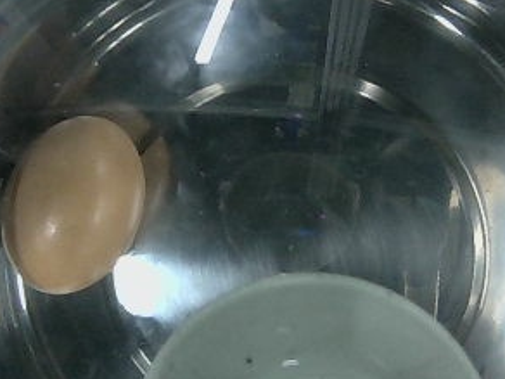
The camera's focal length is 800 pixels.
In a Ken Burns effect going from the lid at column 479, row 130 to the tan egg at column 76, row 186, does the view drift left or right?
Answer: left
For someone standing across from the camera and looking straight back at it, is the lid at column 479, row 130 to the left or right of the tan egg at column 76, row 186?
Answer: left
